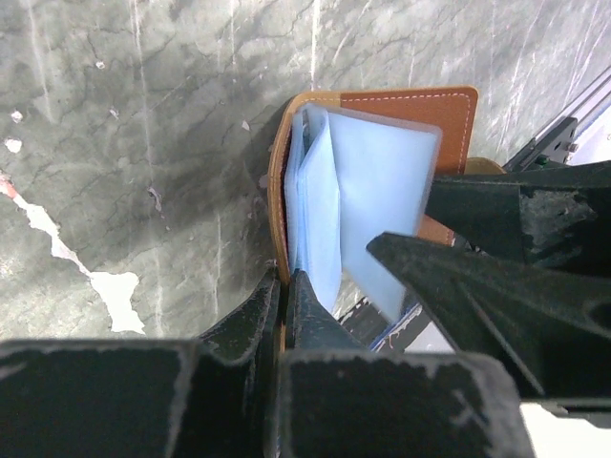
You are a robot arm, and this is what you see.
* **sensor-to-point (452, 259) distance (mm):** 129
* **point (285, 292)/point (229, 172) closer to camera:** point (285, 292)
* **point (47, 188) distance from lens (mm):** 121
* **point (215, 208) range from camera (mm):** 167
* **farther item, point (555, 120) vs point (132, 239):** point (555, 120)
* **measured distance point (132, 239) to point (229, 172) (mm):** 49
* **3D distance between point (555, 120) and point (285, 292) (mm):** 417
